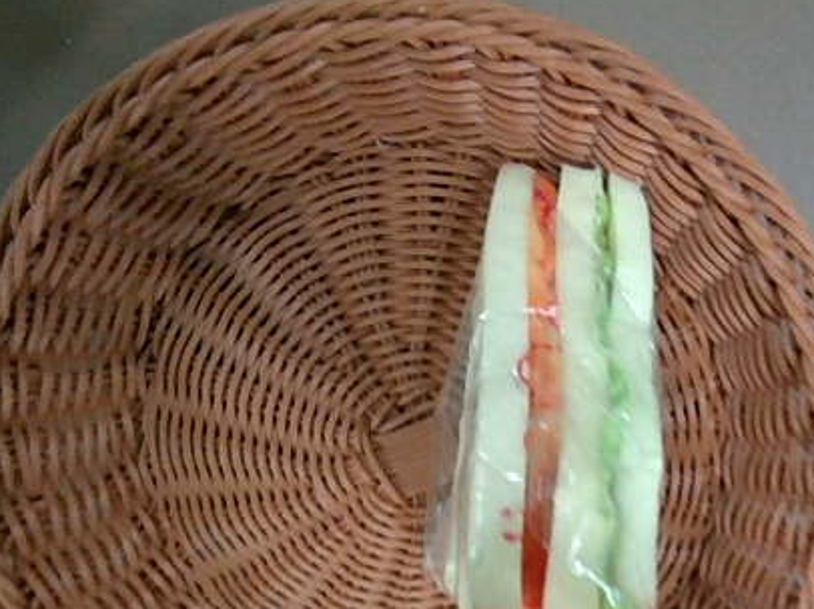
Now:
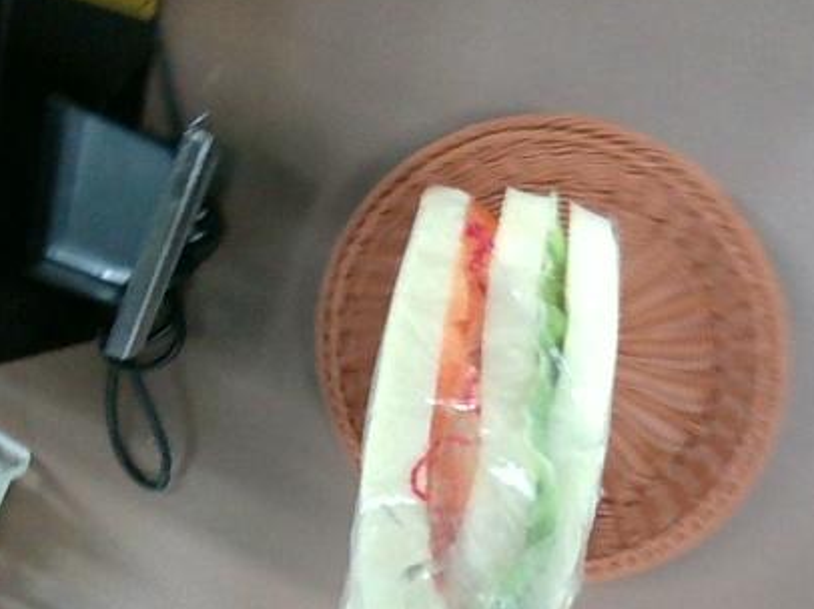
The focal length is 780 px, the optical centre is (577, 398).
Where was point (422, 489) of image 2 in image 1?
moved
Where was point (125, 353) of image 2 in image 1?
out of view
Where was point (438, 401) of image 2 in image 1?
moved
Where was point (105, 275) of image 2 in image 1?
out of view
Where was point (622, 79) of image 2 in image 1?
[708, 46]
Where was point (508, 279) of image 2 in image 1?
moved
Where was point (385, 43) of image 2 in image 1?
out of view
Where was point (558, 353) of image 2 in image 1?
moved
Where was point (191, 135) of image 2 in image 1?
out of view
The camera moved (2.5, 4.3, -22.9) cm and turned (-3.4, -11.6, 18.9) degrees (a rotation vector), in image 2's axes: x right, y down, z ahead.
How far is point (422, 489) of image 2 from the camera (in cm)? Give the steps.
In image 1: it moved, so can't triangulate
Depth by eye ≈ 12.9 cm
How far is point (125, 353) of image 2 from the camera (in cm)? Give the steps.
In image 1: out of view, so can't triangulate
Depth by eye ≈ 49.3 cm
